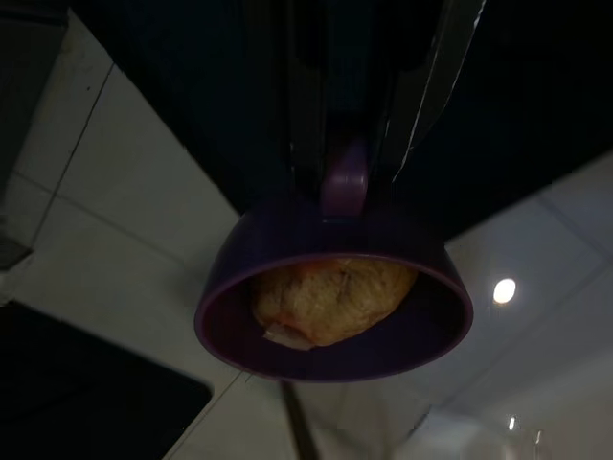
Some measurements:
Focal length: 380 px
When you look at this photo, can you tell me which of the two, the spot at pixel (392, 149) or the spot at pixel (286, 370), is positioned farther away from the camera that took it?

spot at pixel (286, 370)

What is the distance between the spot at pixel (363, 207) and the small purple plastic bowl at (402, 337), measured point to point in cm? Leave out the unit.

8.6

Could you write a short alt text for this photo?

A gripper holds a purple cup-like container with a lumpy, tan item inside, above a tiled floor.

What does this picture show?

In a dim scene, a dark gripper grasps the handle of a purple container holding a lumpy yellowish-tan item, with pale tiles and dark areas behind it.

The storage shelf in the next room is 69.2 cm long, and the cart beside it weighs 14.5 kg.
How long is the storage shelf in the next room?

The storage shelf is 69.2 cm long.

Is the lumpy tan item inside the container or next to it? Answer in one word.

Inside

